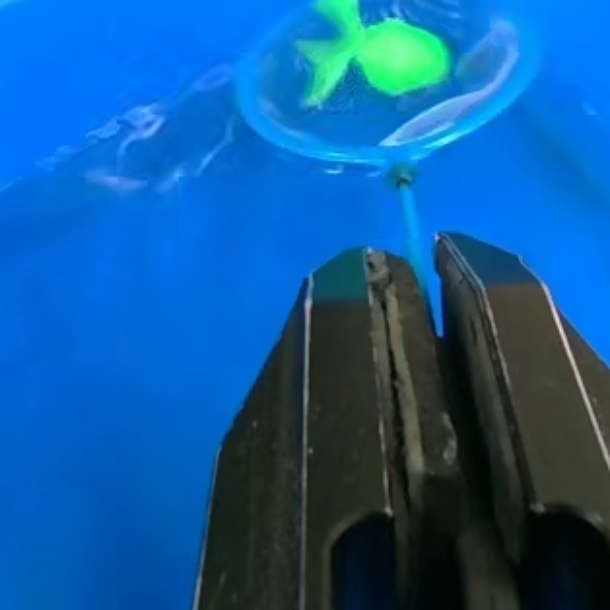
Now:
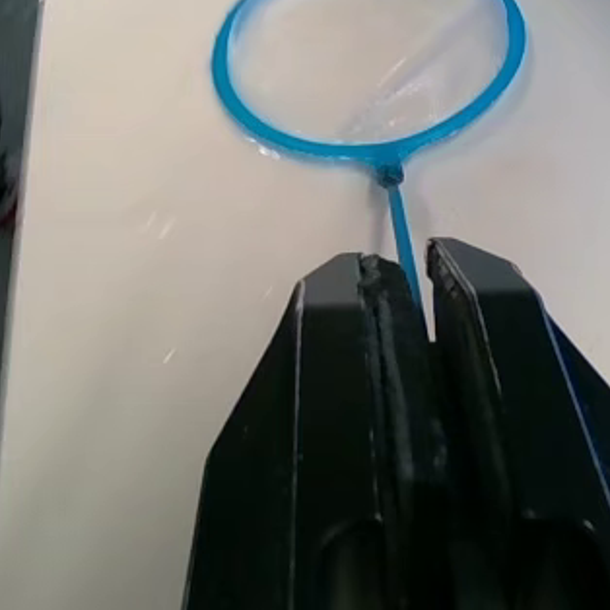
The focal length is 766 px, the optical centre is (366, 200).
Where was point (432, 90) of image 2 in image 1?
moved
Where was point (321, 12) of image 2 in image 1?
out of view
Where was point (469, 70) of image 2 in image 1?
moved
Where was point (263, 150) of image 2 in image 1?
moved
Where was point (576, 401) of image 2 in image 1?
on the gripper
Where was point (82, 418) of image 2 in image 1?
out of view
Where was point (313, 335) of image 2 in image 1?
on the gripper
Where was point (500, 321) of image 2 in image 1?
on the gripper
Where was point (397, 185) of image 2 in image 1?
moved
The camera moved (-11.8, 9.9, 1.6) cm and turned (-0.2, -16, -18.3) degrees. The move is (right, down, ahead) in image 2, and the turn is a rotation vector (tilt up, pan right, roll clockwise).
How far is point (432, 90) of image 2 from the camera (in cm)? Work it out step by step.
Match in image 1: it moved, so can't triangulate
Estimated depth ≈ 17.5 cm
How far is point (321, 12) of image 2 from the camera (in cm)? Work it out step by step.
Match in image 1: out of view, so can't triangulate
Estimated depth ≈ 19.5 cm
